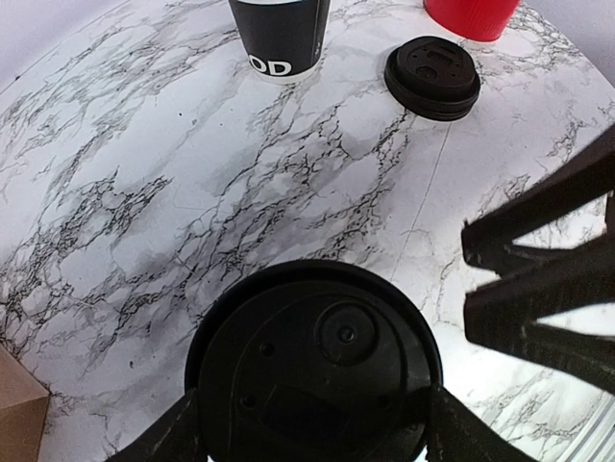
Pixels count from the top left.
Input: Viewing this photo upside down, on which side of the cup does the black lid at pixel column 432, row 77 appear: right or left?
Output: left
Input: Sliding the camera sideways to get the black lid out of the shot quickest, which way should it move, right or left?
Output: left
